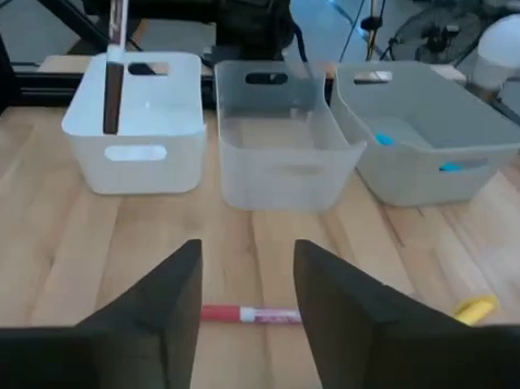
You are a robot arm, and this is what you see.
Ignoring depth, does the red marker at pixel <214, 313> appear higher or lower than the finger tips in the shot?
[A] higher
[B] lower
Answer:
[B]
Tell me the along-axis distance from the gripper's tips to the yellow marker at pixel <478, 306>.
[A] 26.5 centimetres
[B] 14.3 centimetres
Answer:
[B]
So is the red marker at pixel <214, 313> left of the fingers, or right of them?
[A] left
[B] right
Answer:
[A]
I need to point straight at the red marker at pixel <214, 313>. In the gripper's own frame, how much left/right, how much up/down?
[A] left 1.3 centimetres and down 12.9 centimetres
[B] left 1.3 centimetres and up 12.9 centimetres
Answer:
[A]
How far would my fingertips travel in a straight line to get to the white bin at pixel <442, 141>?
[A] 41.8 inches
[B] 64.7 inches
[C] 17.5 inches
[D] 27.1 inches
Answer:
[C]
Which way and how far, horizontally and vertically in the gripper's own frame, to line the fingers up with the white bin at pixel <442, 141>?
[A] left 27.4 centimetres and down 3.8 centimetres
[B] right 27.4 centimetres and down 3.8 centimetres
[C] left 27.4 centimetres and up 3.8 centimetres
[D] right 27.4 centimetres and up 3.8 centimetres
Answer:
[B]
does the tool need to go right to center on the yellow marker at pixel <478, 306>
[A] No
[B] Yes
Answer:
[B]
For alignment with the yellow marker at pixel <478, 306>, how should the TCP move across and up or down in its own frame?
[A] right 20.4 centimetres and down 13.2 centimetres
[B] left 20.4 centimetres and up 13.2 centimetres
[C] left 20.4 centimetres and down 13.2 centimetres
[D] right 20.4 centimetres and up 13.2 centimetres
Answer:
[A]
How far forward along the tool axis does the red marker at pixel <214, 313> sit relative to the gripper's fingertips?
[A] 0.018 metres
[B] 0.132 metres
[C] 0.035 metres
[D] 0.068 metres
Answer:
[B]
